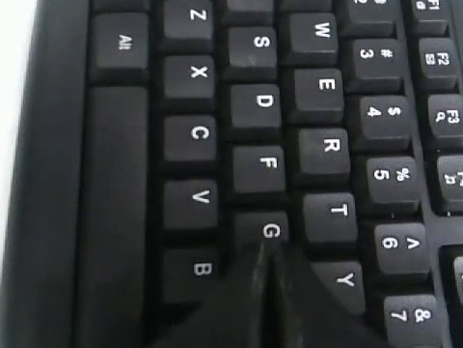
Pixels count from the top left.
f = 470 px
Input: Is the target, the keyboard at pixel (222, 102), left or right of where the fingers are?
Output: left
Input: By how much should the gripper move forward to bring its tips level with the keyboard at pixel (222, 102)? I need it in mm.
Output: 36 millimeters
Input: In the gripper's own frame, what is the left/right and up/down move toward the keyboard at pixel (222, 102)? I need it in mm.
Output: left by 13 millimeters; up by 43 millimeters
